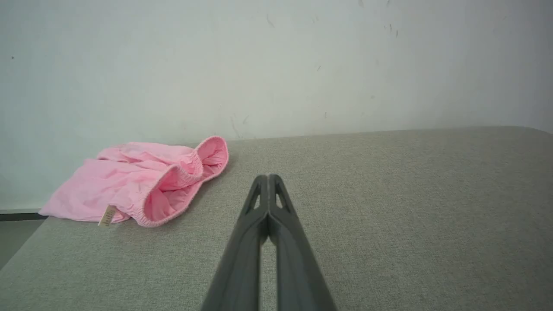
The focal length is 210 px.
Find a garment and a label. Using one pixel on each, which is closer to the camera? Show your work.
Garment: pixel (143, 177), depth: about 31.9 cm
Label: pixel (104, 223), depth: about 26.6 cm
Comparison: 26.6 < 31.9
Closer: label
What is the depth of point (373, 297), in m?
0.204
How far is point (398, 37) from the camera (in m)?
0.495
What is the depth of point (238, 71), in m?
0.536
